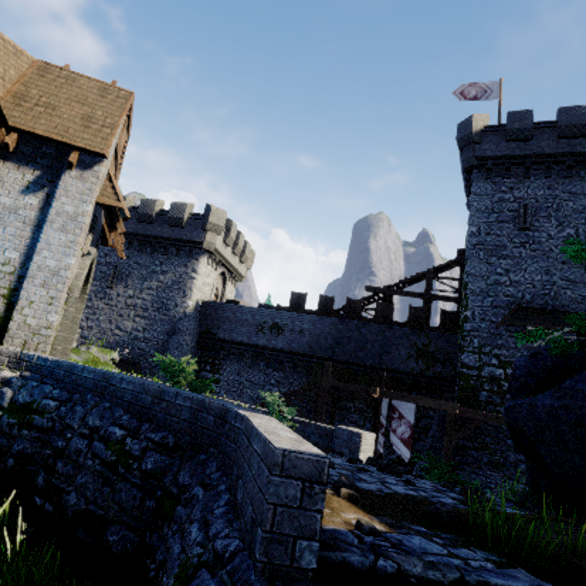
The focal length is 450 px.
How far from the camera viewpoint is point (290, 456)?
354 cm

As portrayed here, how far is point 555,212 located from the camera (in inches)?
1004

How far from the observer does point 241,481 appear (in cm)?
478

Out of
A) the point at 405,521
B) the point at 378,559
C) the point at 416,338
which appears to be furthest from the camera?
the point at 416,338

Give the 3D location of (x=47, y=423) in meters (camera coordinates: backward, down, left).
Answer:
(-7.96, 2.26, 4.32)

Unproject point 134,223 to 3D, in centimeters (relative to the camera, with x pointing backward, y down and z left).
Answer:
(-3347, -535, 1218)

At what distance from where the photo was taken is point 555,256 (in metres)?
25.0

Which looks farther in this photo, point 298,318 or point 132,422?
point 298,318

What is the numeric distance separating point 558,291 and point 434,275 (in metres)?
8.47

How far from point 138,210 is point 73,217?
22836 millimetres

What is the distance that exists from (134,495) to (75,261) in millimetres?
7112

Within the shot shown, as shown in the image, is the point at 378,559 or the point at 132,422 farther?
the point at 132,422

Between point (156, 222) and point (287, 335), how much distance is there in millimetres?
12966

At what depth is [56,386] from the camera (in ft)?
28.2

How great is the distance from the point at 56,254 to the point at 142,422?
615 cm

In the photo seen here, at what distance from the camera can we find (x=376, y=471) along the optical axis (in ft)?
25.6

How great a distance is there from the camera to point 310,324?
30.8 m

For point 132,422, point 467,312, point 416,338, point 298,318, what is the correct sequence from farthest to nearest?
point 298,318, point 416,338, point 467,312, point 132,422

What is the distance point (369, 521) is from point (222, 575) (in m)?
1.50

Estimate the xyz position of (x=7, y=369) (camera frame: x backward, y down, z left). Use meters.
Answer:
(-9.17, 1.55, 5.88)

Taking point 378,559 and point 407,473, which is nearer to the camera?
point 378,559

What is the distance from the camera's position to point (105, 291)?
33161mm

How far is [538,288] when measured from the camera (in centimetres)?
2501
